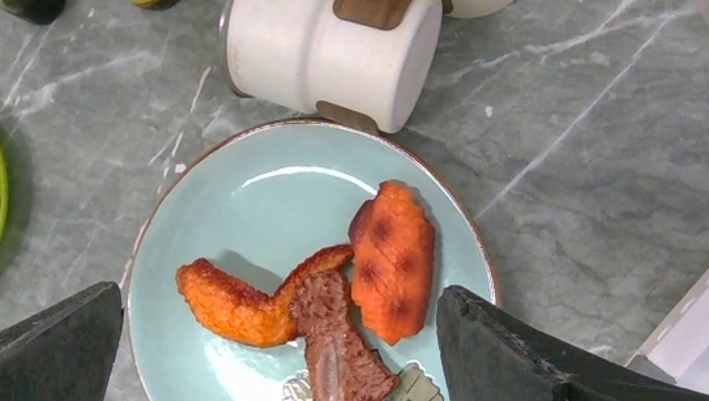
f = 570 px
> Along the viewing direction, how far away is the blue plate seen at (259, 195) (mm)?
Close to 308 mm.
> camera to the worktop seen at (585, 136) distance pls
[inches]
Maybe 11.0 in.
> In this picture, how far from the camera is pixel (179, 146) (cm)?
Looks like 33.7 cm.
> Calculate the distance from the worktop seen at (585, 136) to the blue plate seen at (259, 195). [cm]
Just about 16.5 cm.
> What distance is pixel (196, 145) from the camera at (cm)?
33.4 cm from the camera.
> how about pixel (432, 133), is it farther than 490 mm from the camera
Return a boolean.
False
